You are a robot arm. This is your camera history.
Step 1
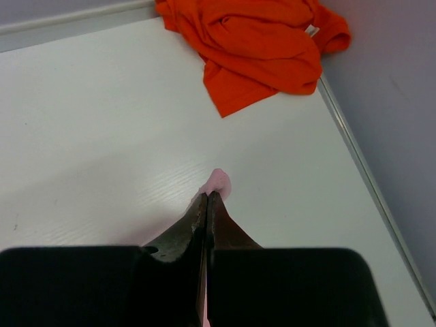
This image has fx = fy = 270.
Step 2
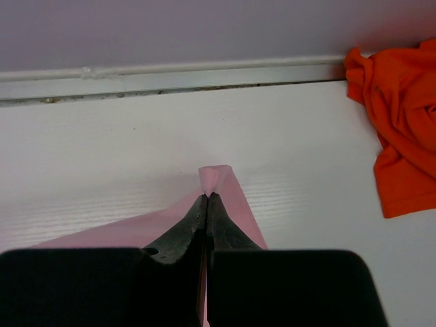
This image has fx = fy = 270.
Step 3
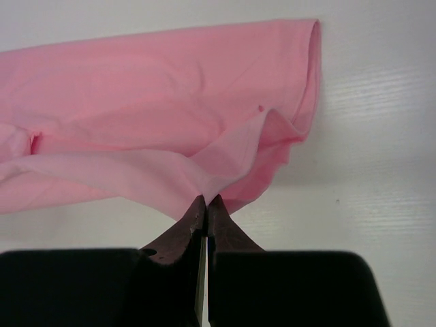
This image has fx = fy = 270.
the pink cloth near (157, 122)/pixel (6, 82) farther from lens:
pixel (6, 82)
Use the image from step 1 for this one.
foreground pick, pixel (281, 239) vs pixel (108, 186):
pixel (108, 186)
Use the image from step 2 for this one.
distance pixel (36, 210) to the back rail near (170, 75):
199 millimetres
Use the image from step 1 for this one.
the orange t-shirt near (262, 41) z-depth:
372 millimetres
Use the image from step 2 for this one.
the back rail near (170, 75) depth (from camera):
303 millimetres
